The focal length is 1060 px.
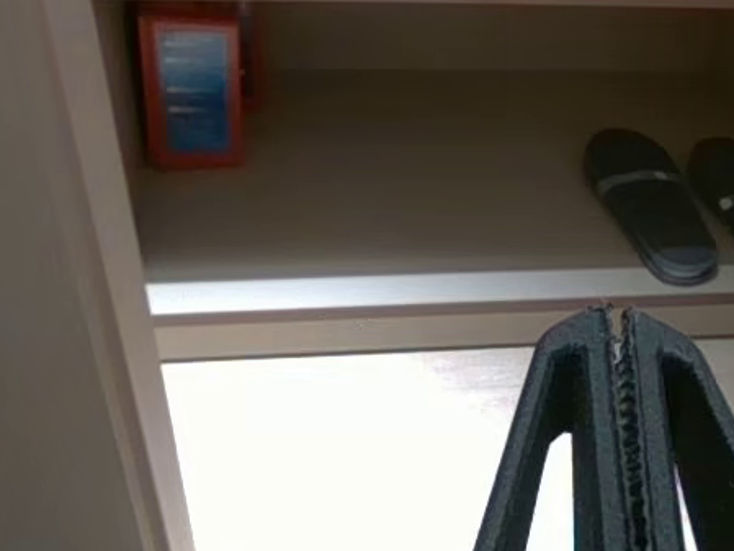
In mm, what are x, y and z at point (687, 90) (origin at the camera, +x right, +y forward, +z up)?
(453, 1468, 258)

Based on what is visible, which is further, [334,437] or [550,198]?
[550,198]

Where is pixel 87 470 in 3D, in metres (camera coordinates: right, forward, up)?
(-0.180, 0.704, -0.130)

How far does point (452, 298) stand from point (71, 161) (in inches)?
26.37

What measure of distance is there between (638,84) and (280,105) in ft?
1.629

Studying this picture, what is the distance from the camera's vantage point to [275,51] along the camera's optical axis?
1497 mm

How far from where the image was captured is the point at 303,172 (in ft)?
4.422

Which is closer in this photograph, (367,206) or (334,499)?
(334,499)

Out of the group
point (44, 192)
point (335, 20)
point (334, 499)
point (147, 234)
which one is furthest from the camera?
point (335, 20)

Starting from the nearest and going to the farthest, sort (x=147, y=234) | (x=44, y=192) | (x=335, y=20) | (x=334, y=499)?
(x=44, y=192), (x=334, y=499), (x=147, y=234), (x=335, y=20)

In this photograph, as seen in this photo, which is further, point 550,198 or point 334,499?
point 550,198

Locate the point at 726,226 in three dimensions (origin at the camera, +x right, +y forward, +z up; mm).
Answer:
(444, 1261, 60)

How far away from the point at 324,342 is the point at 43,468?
52.2cm

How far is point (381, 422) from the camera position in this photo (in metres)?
1.118

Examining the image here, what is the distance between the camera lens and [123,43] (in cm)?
127.9

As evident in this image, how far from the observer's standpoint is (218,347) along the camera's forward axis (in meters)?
1.196

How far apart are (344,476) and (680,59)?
0.843 meters

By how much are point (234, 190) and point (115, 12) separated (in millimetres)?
235

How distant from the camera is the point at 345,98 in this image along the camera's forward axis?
146.0 centimetres

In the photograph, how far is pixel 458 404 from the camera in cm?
113.7

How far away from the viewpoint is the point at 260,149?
1381 millimetres

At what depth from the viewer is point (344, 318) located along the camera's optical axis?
118.4 cm

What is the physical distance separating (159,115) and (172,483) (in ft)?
2.182
